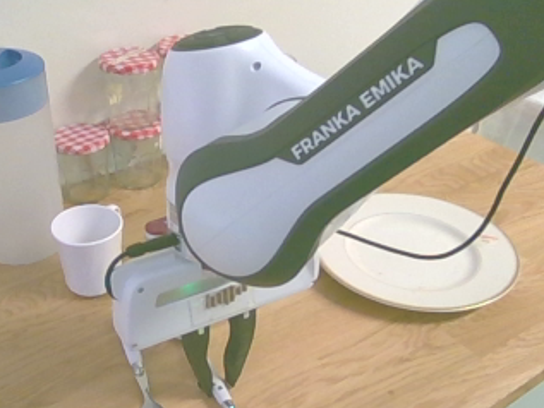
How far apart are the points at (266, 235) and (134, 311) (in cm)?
20.1
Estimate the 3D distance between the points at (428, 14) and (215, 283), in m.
0.322
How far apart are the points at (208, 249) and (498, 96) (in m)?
0.180
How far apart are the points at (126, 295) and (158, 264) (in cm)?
3.7
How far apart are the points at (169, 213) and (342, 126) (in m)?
0.231
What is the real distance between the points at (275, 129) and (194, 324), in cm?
26.7
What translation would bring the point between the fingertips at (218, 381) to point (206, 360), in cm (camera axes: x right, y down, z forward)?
-1.3, -2.7, -4.0
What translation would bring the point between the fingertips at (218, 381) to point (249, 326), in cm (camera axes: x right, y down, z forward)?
2.8, -5.9, -3.7
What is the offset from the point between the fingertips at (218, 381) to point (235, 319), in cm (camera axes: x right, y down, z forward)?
1.5, -6.6, -4.1
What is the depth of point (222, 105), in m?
0.472
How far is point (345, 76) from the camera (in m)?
0.335
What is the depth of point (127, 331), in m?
0.564
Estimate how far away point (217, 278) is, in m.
0.584
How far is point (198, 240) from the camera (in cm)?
41.2
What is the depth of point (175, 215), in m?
0.538
